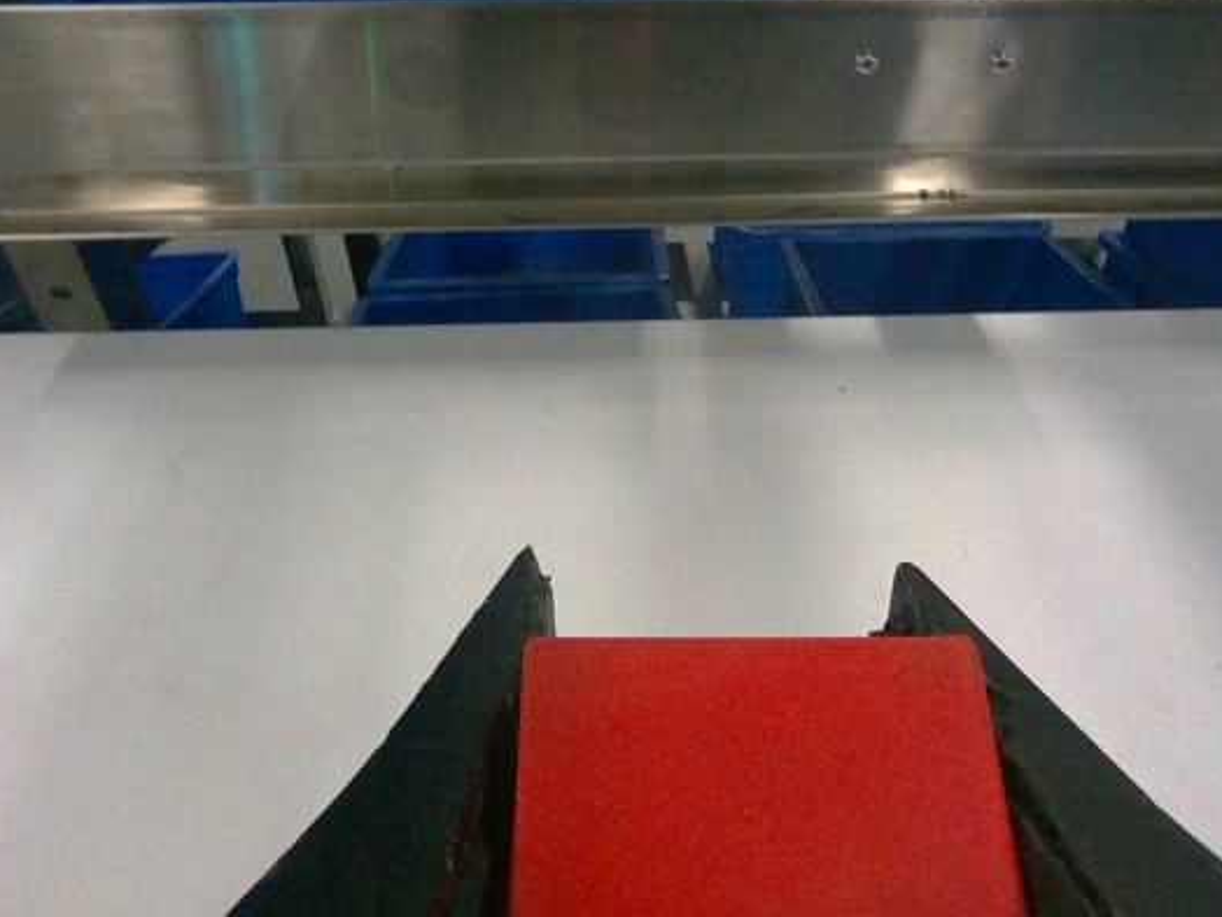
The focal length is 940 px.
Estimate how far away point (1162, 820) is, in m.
0.066
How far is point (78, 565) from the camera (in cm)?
38.8
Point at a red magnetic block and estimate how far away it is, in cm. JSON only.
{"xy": [756, 778], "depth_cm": 6.4}
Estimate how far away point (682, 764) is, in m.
0.066
